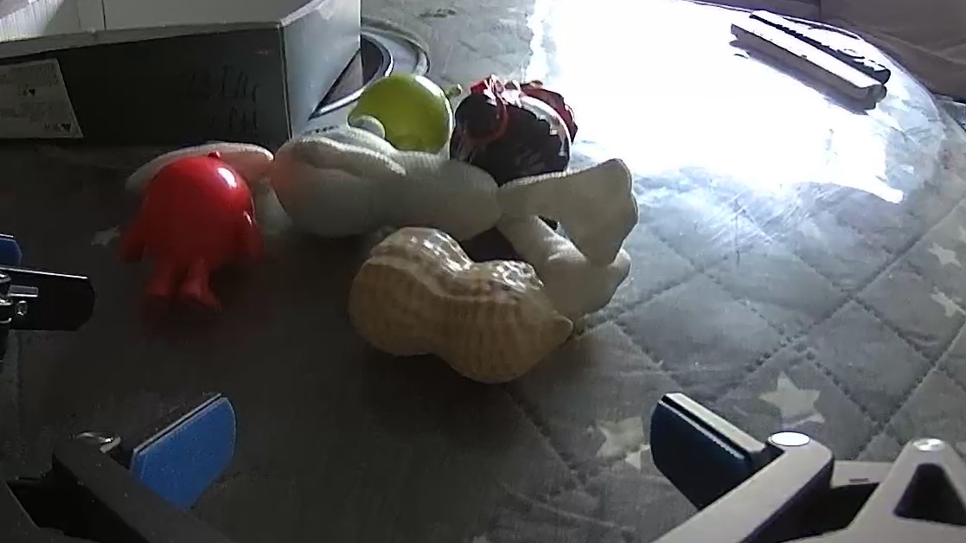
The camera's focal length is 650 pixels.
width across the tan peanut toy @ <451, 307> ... 3.4 cm
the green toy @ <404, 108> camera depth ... 30.4 cm
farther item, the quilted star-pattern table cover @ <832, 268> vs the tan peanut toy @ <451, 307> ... The quilted star-pattern table cover
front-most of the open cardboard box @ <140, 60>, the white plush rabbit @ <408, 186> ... The white plush rabbit
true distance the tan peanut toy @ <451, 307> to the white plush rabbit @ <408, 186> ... 6.5 cm
